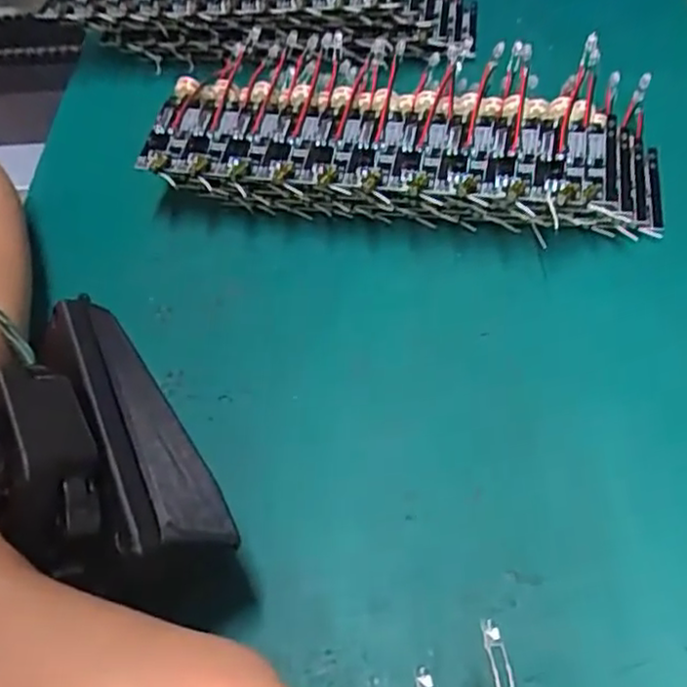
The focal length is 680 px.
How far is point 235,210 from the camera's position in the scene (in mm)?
269

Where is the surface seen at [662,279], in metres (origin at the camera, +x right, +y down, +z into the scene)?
(0.110, -0.022, 0.236)

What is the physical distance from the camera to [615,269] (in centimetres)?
23.8

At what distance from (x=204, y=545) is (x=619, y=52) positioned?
33.7 cm

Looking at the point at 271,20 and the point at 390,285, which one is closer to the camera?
the point at 390,285

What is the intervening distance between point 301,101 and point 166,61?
0.383 feet

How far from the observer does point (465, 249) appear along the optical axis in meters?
0.249

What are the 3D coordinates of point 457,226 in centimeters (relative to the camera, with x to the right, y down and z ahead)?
(4.2, -4.3, 25.3)

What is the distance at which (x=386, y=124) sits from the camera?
24.5cm

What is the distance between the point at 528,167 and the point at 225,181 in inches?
4.15

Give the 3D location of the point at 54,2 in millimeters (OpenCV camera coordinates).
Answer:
(-130, -153, 307)

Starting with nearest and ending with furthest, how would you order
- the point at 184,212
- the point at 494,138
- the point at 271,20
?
1. the point at 494,138
2. the point at 184,212
3. the point at 271,20

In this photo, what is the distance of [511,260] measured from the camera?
244 mm

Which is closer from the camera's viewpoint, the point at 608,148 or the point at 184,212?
the point at 608,148

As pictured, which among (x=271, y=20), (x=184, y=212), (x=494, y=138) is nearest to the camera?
(x=494, y=138)

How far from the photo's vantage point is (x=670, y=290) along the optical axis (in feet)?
0.765

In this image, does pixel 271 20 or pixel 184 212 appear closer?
pixel 184 212

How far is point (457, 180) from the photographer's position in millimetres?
227

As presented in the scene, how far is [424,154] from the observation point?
0.236 meters

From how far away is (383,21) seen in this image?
11.60 inches

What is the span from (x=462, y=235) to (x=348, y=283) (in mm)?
47

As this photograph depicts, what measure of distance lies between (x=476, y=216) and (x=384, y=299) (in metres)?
0.047

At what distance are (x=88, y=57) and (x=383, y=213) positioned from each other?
0.183m
